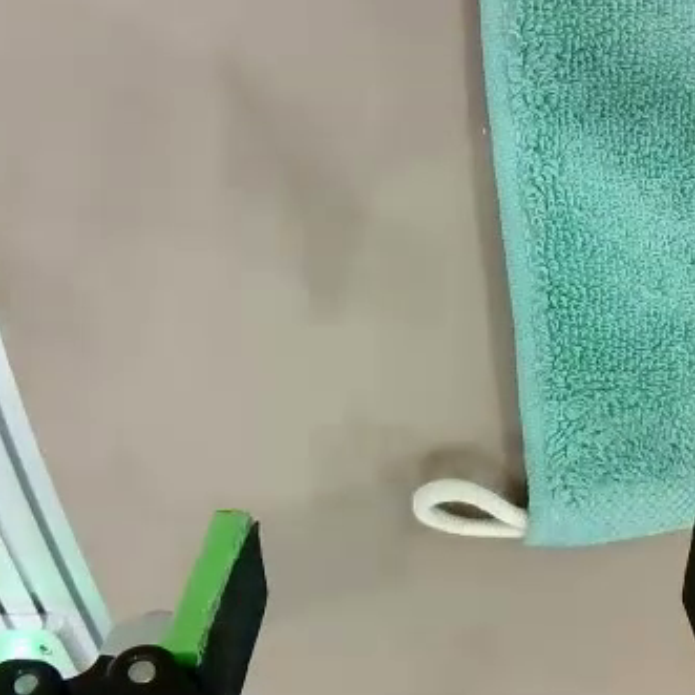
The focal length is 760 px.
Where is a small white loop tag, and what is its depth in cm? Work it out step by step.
Position in the image: (469, 509)
Opposite edges: (411, 501), (526, 516)
Size in the image = √((526 − 411)² + (516 − 501)²) = 116 px
True size ≈ 3.2 cm
Distance = focal length × true size / size in the image = 760 × 3.2 / 116 = 21.0 cm
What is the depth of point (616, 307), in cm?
18.3
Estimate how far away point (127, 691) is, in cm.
8.9
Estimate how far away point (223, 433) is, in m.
0.190
